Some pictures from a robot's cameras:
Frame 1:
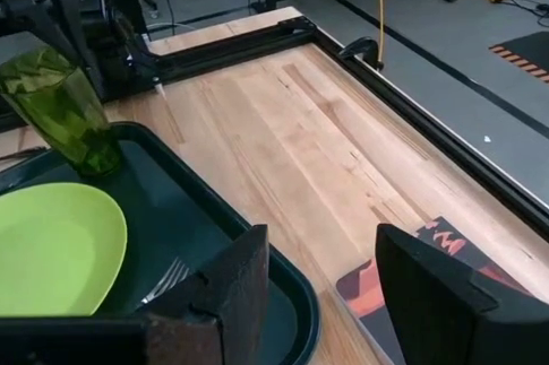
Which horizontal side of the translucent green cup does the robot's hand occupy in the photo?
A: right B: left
A
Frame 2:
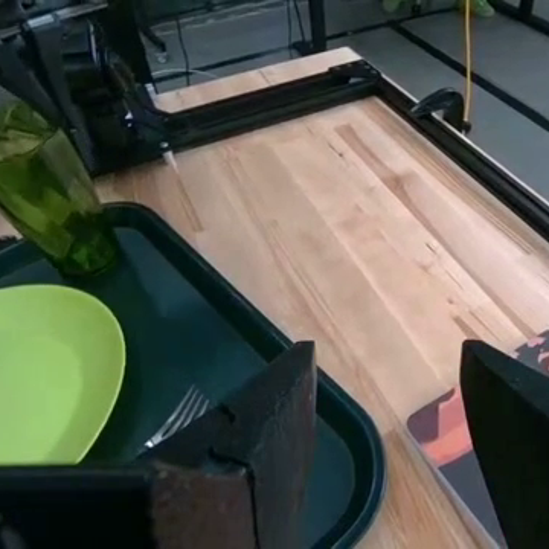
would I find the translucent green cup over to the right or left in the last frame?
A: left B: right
A
